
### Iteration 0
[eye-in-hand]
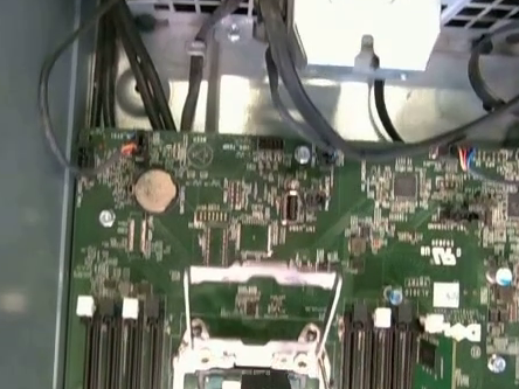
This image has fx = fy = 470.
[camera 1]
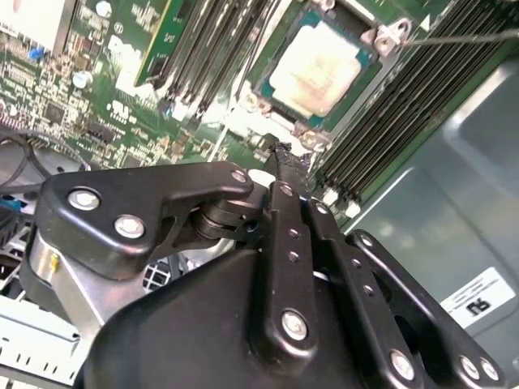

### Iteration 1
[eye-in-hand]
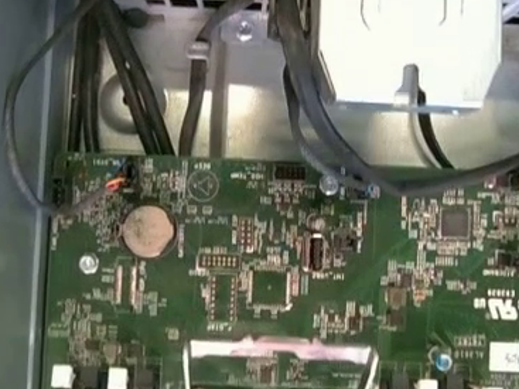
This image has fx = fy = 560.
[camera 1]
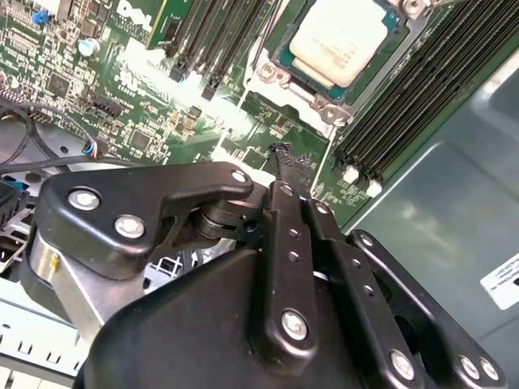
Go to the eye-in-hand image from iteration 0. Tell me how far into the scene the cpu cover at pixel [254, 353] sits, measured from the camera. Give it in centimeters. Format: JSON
{"answer_cm": 22}
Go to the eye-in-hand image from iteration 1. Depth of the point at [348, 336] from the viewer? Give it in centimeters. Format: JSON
{"answer_cm": 22}
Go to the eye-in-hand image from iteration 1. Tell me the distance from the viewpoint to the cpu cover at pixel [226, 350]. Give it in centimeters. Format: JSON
{"answer_cm": 22}
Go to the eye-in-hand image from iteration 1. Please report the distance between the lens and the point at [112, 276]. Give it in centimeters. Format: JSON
{"answer_cm": 22}
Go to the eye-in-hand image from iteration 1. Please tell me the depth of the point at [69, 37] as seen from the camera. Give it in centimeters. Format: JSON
{"answer_cm": 23}
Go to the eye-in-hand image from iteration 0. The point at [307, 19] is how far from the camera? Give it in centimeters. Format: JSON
{"answer_cm": 15}
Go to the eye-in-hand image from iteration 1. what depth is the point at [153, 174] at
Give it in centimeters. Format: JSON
{"answer_cm": 22}
